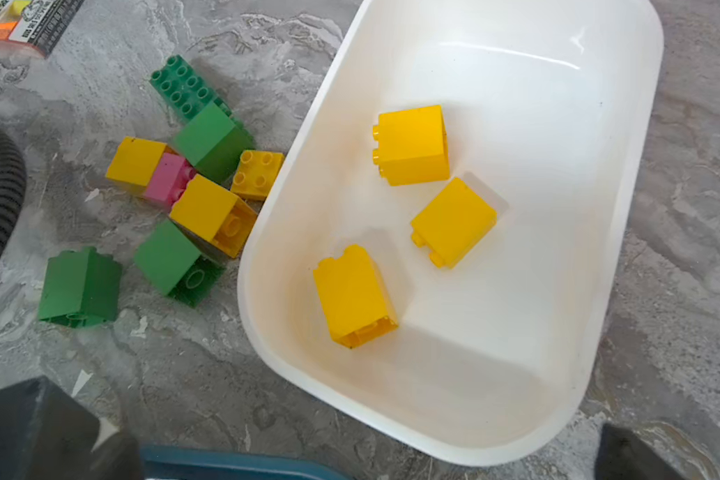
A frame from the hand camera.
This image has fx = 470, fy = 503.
Prompt: Moving sideways, through which edge could the dark green oblong lego located at (175, 79) leave the frame only after the longer trip: right or left? Format: JSON
Response: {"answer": "right"}

Prompt: If the yellow lego located at (352, 294) were in the middle of the frame, which direction, left or right, would the camera turn to put the pink lego located at (171, 175) there instead? Format: JSON
Response: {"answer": "left"}

Prompt: Imagine showing someone this image flipped left-to-right; which object would they see farther left, the yellow lego located at (352, 294) or the pink lego located at (171, 175)? Format: JSON
Response: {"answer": "the yellow lego"}

Prompt: With view-space z negative in front of the camera, would the yellow lego located at (352, 294) or the dark green oblong lego located at (175, 79) have a z of greater magnitude? Answer the dark green oblong lego located at (175, 79) or the yellow lego located at (352, 294). Format: JSON
Response: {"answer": "the dark green oblong lego"}

Prompt: If a level laser beam moves downward across the image from its top, which of the yellow lego located at (352, 294) or the pink lego located at (171, 175) does it cross first? Format: JSON
Response: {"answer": "the pink lego"}

Prompt: From the camera's view, which side of the gripper is the dark green oblong lego located at (175, 79) on, left or right? Format: JSON
Response: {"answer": "left"}

